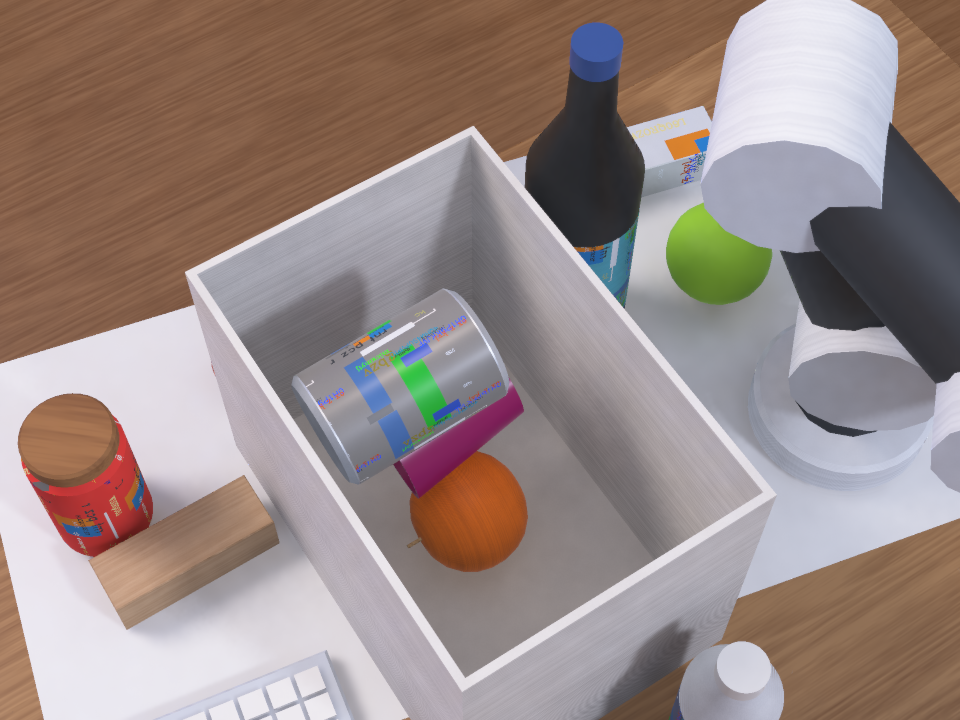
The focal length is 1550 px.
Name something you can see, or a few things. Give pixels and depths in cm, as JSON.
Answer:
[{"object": "jar", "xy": [84, 472], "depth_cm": 94.7}, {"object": "bottle", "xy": [730, 686], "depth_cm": 85.2}]

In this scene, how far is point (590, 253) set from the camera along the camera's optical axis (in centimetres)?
100.0

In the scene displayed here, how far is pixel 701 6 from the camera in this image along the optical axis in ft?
7.113

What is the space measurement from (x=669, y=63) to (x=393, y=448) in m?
1.347

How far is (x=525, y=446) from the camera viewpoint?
3.565 feet

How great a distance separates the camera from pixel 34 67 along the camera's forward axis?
2.112 metres

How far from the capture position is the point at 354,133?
2053mm

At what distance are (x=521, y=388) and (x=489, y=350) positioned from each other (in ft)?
0.744

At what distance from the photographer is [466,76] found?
2.103 metres

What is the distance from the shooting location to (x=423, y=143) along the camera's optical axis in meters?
2.045

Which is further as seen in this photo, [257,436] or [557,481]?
[557,481]

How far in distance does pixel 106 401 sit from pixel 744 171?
1.700 feet

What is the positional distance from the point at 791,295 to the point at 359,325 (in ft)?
1.089

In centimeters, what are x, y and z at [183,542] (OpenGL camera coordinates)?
(-19.4, -12.0, -101.4)

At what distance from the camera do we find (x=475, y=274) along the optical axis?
3.541 ft

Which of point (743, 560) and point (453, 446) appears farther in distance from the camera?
point (453, 446)

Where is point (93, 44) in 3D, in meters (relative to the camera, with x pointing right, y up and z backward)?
(-0.533, 0.435, -2.133)

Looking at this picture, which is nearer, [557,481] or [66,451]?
[66,451]
